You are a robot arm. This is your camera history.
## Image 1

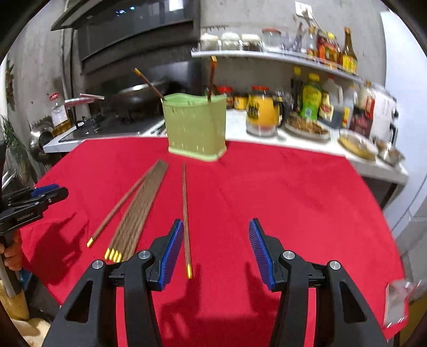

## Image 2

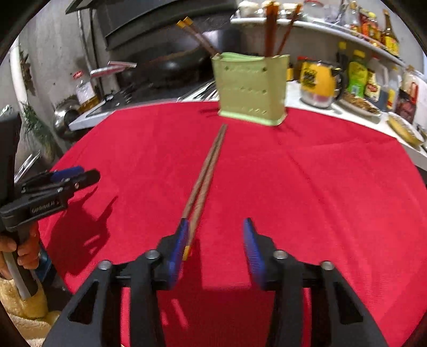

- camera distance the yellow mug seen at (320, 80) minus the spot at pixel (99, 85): -63.5cm
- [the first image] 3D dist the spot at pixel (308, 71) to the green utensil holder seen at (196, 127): 67.1cm
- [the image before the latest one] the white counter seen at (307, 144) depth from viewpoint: 45.0cm
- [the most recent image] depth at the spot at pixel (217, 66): 26.1cm
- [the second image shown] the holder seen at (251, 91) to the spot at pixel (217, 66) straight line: 8.5cm
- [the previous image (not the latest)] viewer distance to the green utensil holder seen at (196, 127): 33.2cm
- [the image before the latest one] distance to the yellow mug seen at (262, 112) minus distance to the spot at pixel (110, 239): 21.7cm
